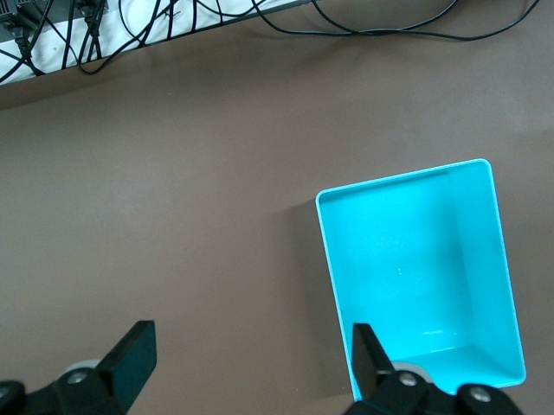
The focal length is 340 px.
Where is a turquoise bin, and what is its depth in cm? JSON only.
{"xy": [414, 242], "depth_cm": 55.5}
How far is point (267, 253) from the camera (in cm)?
56.7
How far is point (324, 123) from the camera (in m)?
0.56
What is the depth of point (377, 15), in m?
0.55
